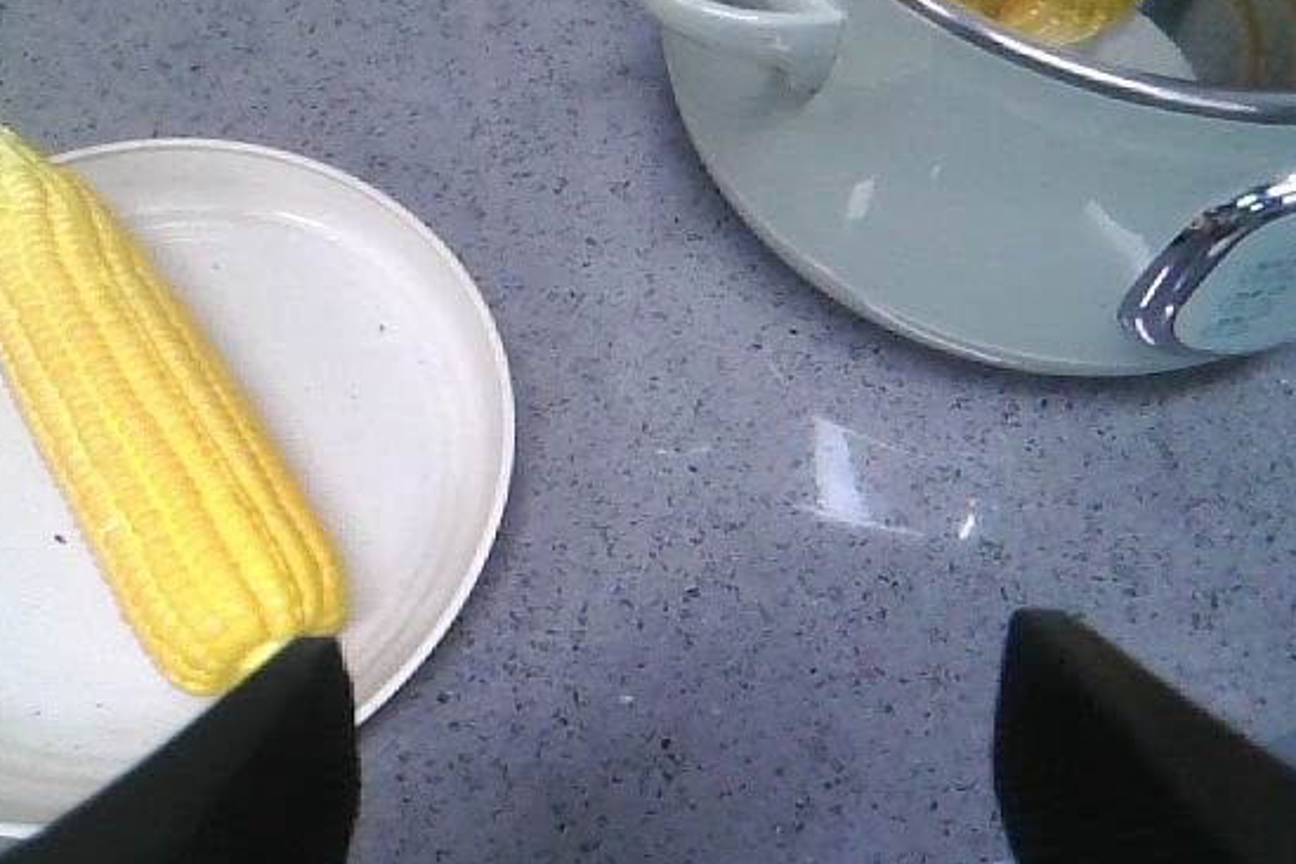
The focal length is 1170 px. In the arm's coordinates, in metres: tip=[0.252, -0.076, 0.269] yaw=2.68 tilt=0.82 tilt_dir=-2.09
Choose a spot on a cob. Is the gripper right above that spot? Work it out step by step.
Cob: at (216, 555)
Where the gripper would land: (613, 856)
Gap right in the image: about -0.097 m
Gap up in the image: about 0.060 m
Image right, in the arm's axes = (cos(yaw), sin(yaw)) = (cos(2.68), sin(2.68)) = (-0.895, 0.445)
Image up, in the arm's axes = (-sin(yaw), cos(yaw)) = (-0.445, -0.895)
Move = gap right * image right + gap up * image up = -0.097 * (-0.895, 0.445) + 0.060 * (-0.445, -0.895) = (0.060, -0.097) m
Goal = tip + move = (0.252, -0.076) + (0.060, -0.097) = (0.312, -0.173) m
Distance to move = sqrt(0.060^2 + (-0.097)^2) = 0.114 m
Lined up (within 0.02 m)? 0.114 >= 0.02, so no
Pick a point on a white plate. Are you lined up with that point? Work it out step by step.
White plate: at (357, 331)
Where the gripper would land: (613, 856)
Gap right in the image: about -0.082 m
Gap up in the image: about 0.146 m
Image right, in the arm's axes = (cos(yaw), sin(yaw)) = (cos(2.68), sin(2.68)) = (-0.895, 0.445)
Image up, in the arm's axes = (-sin(yaw), cos(yaw)) = (-0.445, -0.895)
Move = gap right * image right + gap up * image up = -0.082 * (-0.895, 0.445) + 0.146 * (-0.445, -0.895) = (0.008, -0.167) m
Goal = tip + move = (0.252, -0.076) + (0.008, -0.167) = (0.260, -0.243) m
Distance to move = sqrt(0.008^2 + (-0.167)^2) = 0.167 m
Lined up (within 0.02 m)? 0.167 >= 0.02, so no
